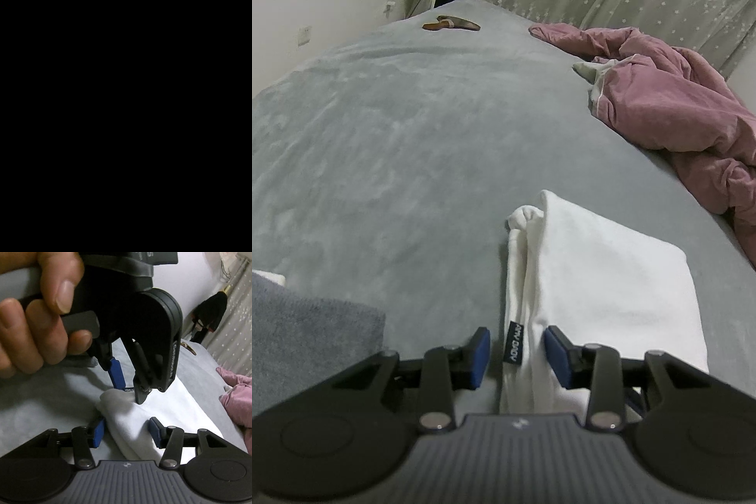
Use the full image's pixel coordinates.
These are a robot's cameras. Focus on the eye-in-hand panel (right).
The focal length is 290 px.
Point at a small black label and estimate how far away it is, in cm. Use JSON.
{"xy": [512, 342], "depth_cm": 15.4}
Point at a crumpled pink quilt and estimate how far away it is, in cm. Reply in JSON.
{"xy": [707, 116], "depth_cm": 35.7}
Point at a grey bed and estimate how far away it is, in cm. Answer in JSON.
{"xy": [389, 163], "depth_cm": 20.9}
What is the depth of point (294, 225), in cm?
14.8
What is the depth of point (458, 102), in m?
0.298
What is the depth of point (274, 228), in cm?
13.9
